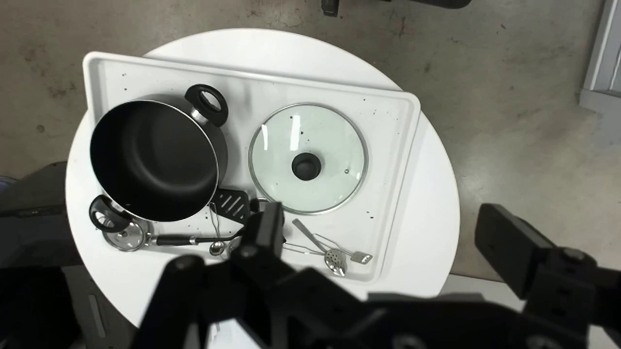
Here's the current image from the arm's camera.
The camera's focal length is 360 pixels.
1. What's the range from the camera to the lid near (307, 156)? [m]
0.707
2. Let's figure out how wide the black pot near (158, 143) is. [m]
0.261
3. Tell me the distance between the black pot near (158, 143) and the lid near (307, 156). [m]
0.330
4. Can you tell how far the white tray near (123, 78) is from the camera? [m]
0.706
